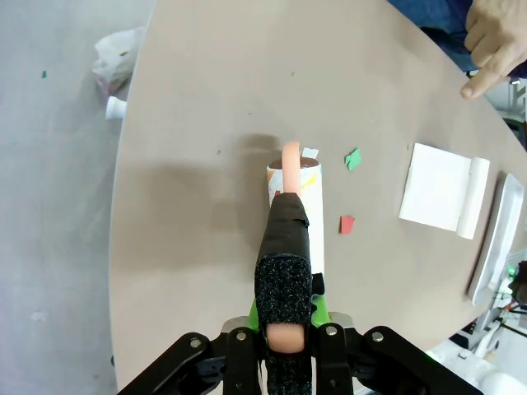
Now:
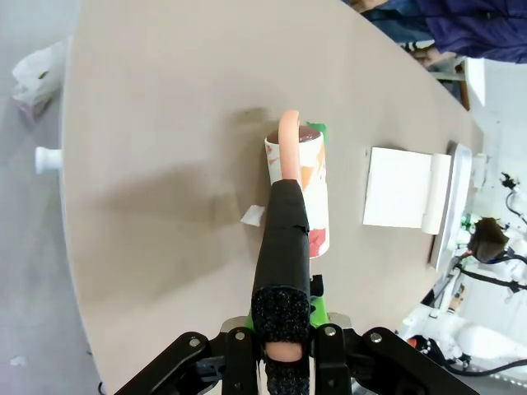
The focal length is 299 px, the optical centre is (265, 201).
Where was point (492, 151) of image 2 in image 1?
out of view
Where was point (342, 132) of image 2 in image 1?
[384, 118]
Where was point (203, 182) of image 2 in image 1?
[246, 120]
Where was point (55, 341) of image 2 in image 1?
[82, 306]
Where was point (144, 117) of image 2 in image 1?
[206, 55]
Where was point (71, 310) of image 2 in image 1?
[106, 280]
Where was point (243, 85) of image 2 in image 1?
[293, 51]
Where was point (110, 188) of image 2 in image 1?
[167, 102]
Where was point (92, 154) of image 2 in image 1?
[159, 72]
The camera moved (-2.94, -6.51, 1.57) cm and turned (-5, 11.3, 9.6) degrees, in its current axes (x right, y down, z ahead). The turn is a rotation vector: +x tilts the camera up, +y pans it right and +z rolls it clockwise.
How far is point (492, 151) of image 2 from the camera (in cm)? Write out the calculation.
Match in image 1: out of view, so can't triangulate
Depth ≈ 287.2 cm
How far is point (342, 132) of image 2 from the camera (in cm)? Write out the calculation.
Match in image 1: (384, 118)
Lens distortion: too large to triangulate
Depth ≈ 30.9 cm
